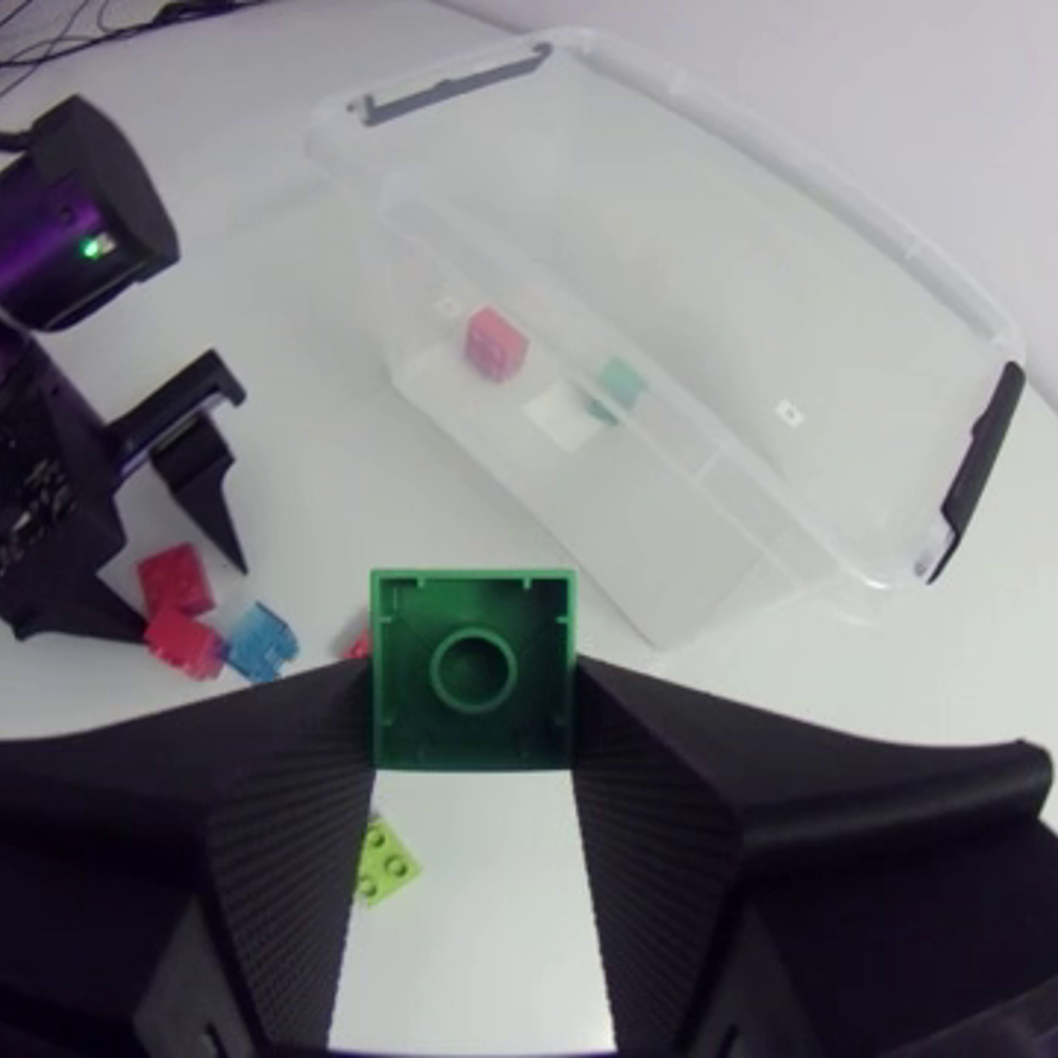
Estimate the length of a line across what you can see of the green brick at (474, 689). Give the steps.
Physical size ≈ 3.2 cm
Edge pixels: (474, 571), (474, 771)
Apparent size = 771 − 571 = 200 px
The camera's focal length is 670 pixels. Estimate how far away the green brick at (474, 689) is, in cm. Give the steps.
Distance from the camera = focal length × physical size / apparent size = 670 × 3.2 / 200 = 10.7 cm
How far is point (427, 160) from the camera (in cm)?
30.5
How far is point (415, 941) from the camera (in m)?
0.252
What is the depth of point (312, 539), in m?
0.339
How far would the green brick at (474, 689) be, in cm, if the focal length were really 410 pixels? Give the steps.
Distance from the camera = focal length × physical size / apparent size = 410 × 3.2 / 200 = 6.6 cm
